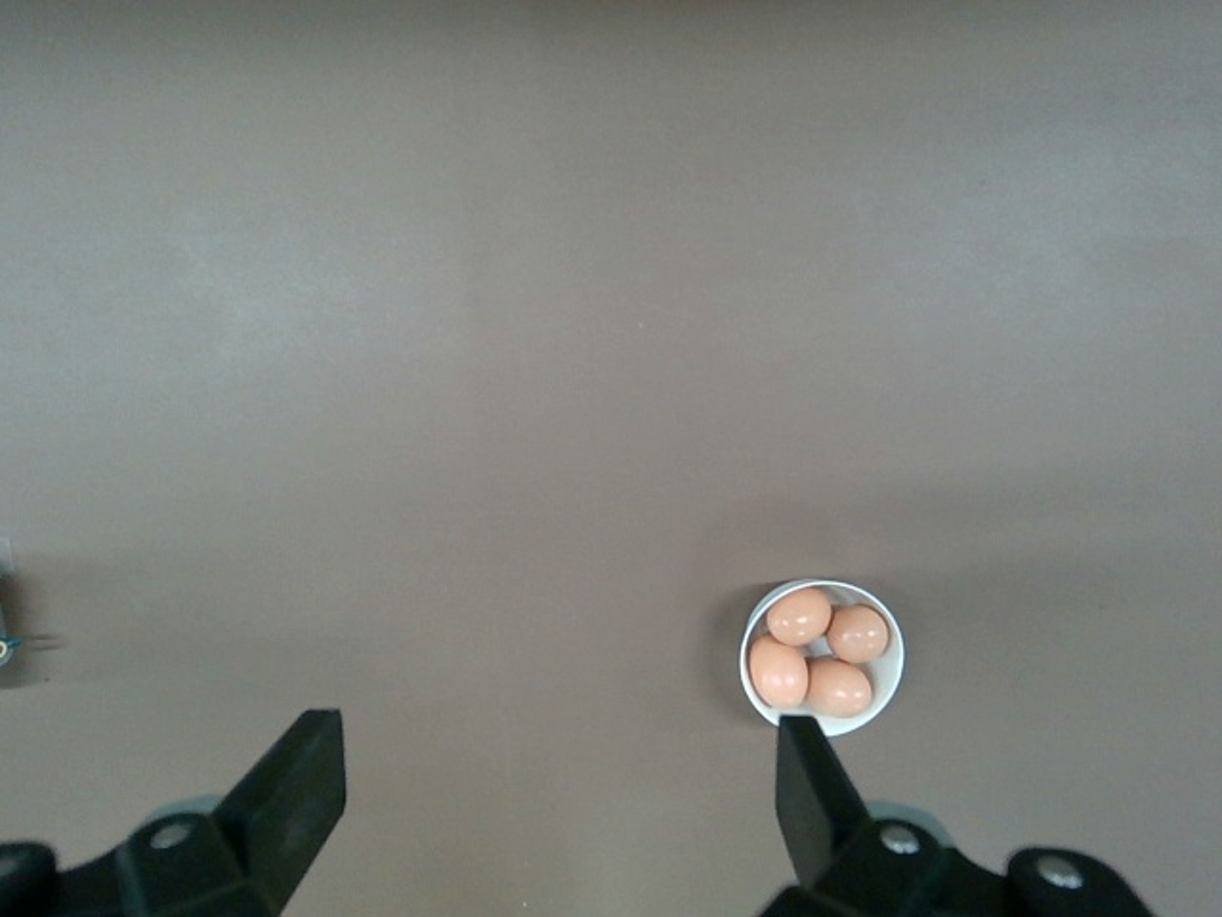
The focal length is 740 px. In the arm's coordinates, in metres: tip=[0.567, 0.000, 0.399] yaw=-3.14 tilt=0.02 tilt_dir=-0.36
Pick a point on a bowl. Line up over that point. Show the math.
Bowl: at (884, 673)
Spot straight below the gripper: (604, 483)
Gap right in the picture ≈ 0.201 m
Gap up in the picture ≈ -0.134 m
Picture right, in the arm's axes = (cos(yaw), sin(yaw)) = (cos(-3.14), sin(-3.14)) = (-1.000, -0.002)
Picture up, in the arm's axes = (-sin(yaw), cos(yaw)) = (0.002, -1.000)
Move = gap right × picture right + gap up × picture up = 0.201 × (-1.000, -0.002) + (-0.134) × (0.002, -1.000) = (-0.201, 0.134) m
Goal = tip + move = (0.567, 0.000) + (-0.201, 0.134) = (0.366, 0.134) m
Length of the move = √((-0.201)² + 0.134²) = 0.242 m
Lined up before the move (within 0.02 m)? 0.242 ≥ 0.02, so no
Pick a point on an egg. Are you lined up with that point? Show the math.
Egg: at (778, 667)
Spot straight below the gripper: (604, 483)
Gap right in the picture ≈ 0.123 m
Gap up in the picture ≈ -0.128 m
Picture right, in the arm's axes = (cos(yaw), sin(yaw)) = (cos(-3.14), sin(-3.14)) = (-1.000, -0.002)
Picture up, in the arm's axes = (-sin(yaw), cos(yaw)) = (0.002, -1.000)
Move = gap right × picture right + gap up × picture up = 0.123 × (-1.000, -0.002) + (-0.128) × (0.002, -1.000) = (-0.123, 0.128) m
Goal = tip + move = (0.567, 0.000) + (-0.123, 0.128) = (0.444, 0.128) m
Length of the move = √((-0.123)² + 0.128²) = 0.178 m
Lined up (within 0.02 m)? 0.178 ≥ 0.02, so no
